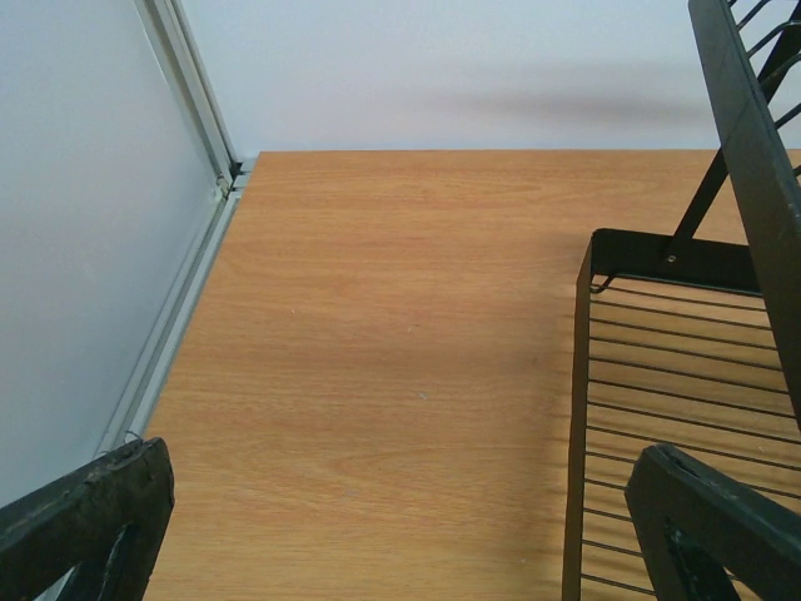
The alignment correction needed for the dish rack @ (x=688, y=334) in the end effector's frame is 223 mm right and 120 mm down.
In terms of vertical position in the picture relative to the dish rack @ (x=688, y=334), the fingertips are further down.
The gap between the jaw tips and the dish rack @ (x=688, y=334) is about 363 mm.
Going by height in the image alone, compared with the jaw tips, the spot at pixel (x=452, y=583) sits lower.
